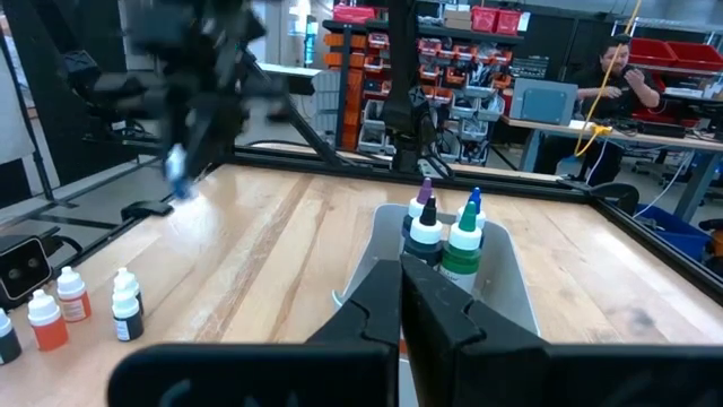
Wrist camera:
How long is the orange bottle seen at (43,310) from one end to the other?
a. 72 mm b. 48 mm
b
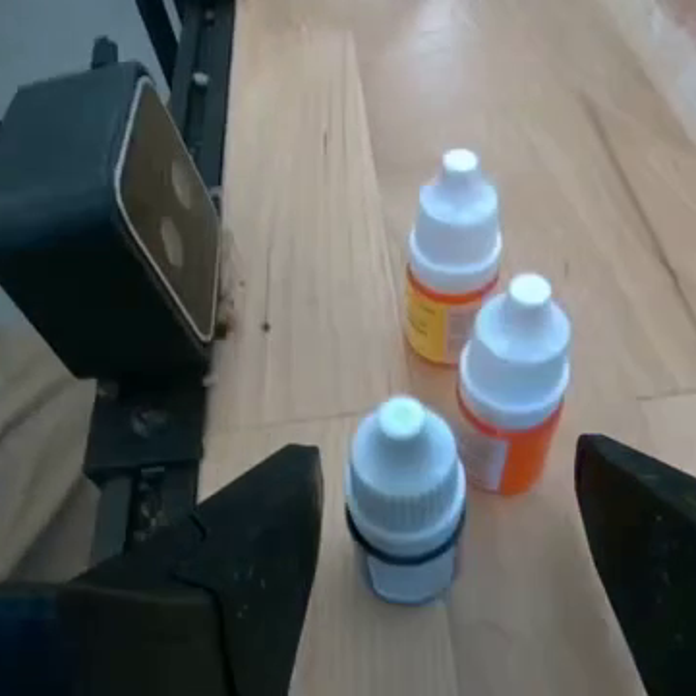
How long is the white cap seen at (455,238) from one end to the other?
26 mm.
